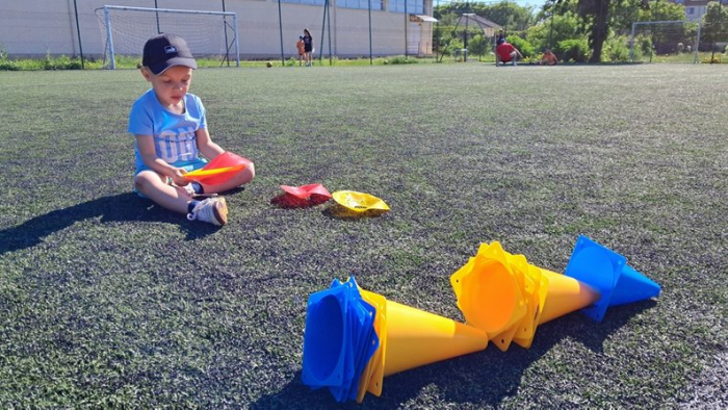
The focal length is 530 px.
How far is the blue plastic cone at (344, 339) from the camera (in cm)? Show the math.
Edges: (350, 277), (343, 402)
Physical size ≈ 31.5 cm
Size in the image = √((350 - 343)² + (402 - 277)²) = 125 px
Depth = focal length × physical size / size in the image = 530 × 31.5 / 125 = 133.6 cm
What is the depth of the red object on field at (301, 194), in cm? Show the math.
Edges: (271, 199), (331, 196)
Physical size ≈ 34.2 cm
Size in the image = √((331 - 271)² + (199 - 196)²) = 60 px
Depth = focal length × physical size / size in the image = 530 × 34.2 / 60 = 302.1 cm
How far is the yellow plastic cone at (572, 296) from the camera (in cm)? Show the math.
Edges: (546, 296), (599, 296)
Physical size ≈ 17.1 cm
Size in the image = 599 - 546 = 53 px
Depth = focal length × physical size / size in the image = 530 × 17.1 / 53 = 171.0 cm
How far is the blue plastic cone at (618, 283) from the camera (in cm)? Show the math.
Edges: (579, 235), (655, 297)
Physical size ≈ 32.8 cm
Size in the image = √((655 - 579)² + (297 - 235)²) = 98 px
Depth = focal length × physical size / size in the image = 530 × 32.8 / 98 = 177.4 cm
